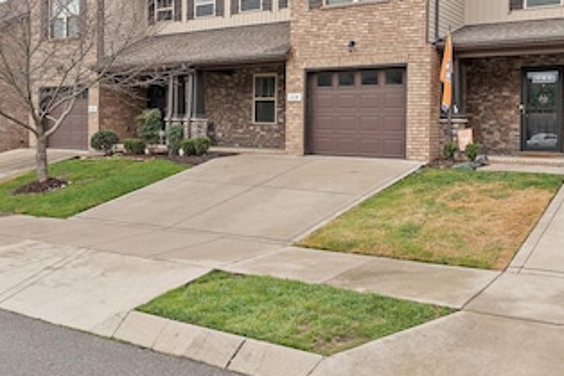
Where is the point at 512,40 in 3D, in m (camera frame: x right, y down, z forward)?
(5.32, -3.40, 13.43)

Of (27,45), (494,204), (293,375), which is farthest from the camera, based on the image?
(27,45)

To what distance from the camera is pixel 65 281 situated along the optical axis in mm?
7432

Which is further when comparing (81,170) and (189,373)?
(81,170)

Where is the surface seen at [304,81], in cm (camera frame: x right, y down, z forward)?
(62, -288, 1625)

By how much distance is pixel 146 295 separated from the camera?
6.52 m

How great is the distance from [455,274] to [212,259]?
3.09 meters

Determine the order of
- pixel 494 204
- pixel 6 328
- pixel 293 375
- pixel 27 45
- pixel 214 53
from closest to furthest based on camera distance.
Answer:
pixel 293 375 → pixel 6 328 → pixel 494 204 → pixel 27 45 → pixel 214 53

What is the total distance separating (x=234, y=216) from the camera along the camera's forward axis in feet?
36.2

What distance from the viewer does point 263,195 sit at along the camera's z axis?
12337 millimetres

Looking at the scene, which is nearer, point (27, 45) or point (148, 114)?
point (27, 45)

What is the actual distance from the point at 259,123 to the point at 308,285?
1324 cm

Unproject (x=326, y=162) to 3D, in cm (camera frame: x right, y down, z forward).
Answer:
(111, -64, 1499)

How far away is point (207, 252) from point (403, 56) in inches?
325

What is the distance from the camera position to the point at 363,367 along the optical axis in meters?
4.48

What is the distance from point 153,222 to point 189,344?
6.29 metres

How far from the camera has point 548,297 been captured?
5996 millimetres

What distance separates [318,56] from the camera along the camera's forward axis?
15908mm

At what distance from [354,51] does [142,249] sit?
8.61 m

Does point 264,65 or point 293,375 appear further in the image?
point 264,65

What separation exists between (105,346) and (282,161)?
34.6ft

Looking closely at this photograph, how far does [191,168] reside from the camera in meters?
15.8

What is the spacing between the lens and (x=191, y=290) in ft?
21.4
